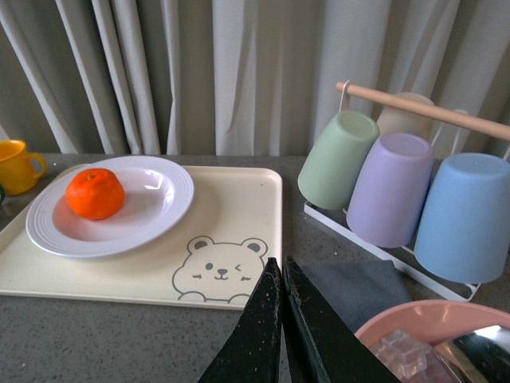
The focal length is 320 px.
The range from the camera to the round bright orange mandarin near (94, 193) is 42 centimeters.
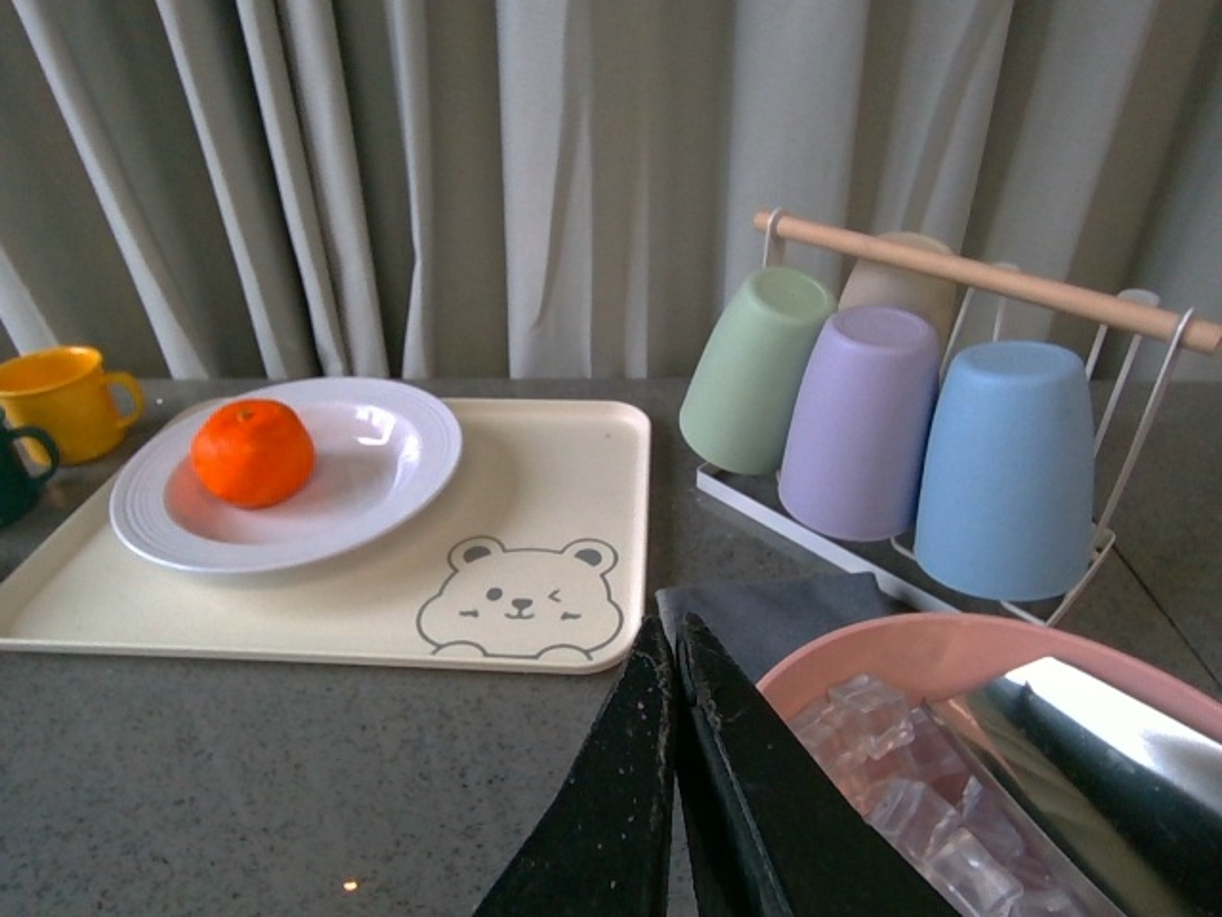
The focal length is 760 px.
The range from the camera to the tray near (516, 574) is 46 centimeters.
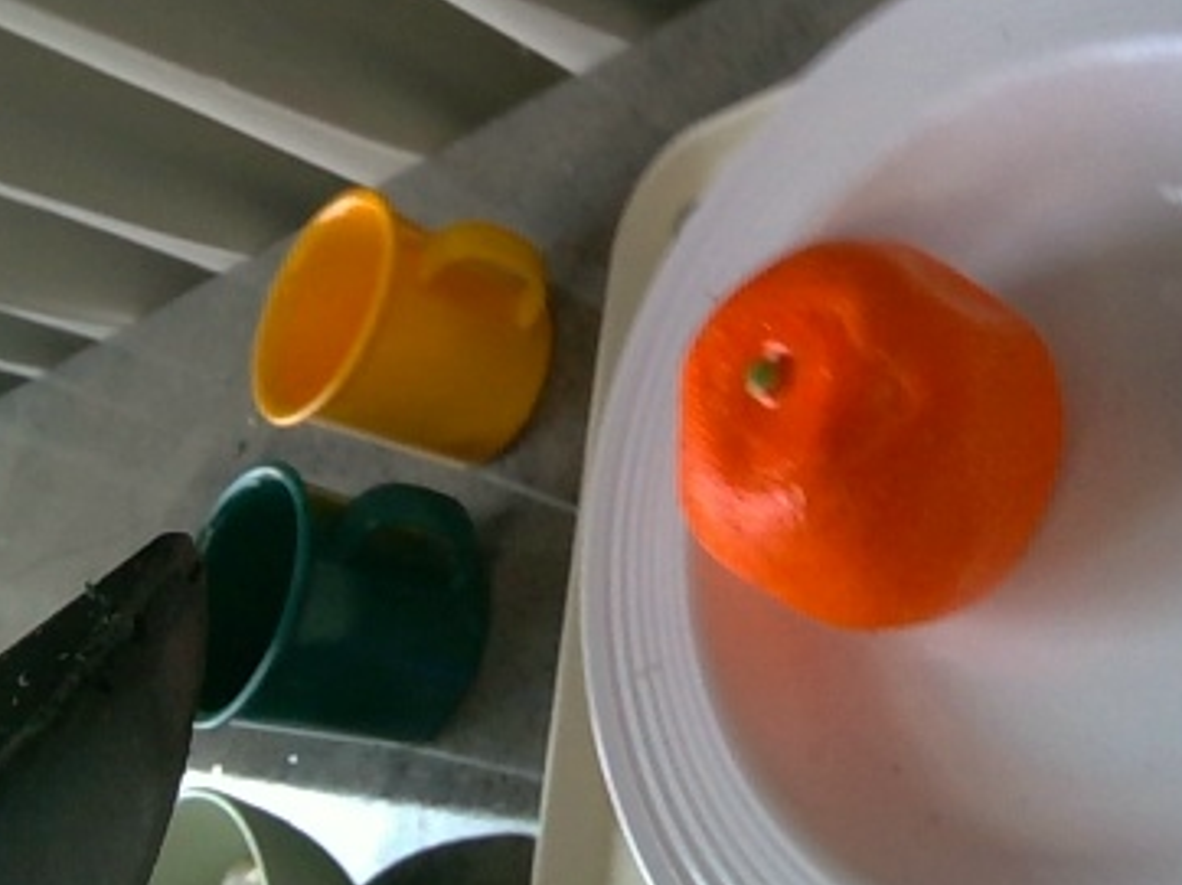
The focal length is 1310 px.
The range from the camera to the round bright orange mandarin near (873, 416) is 22 centimeters.
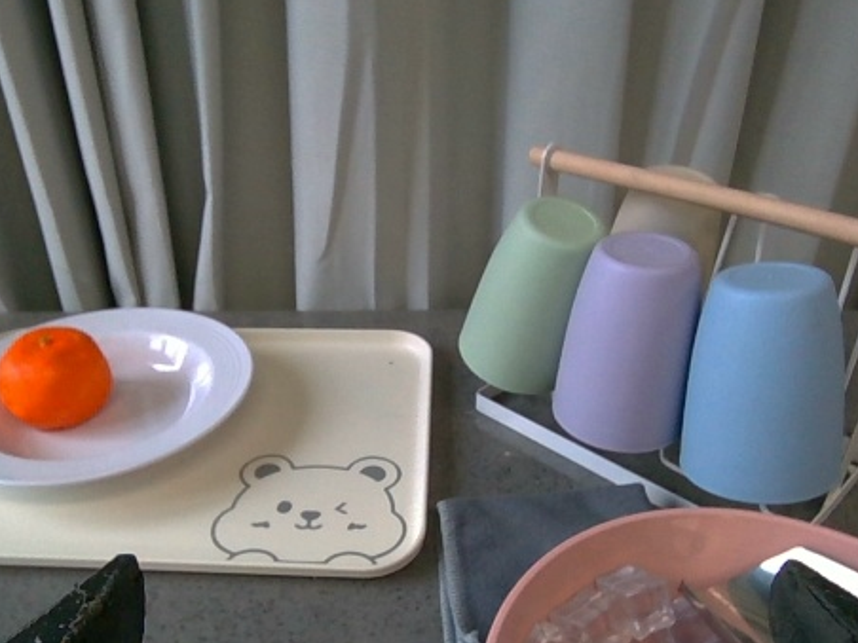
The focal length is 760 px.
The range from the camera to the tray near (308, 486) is 48 centimeters.
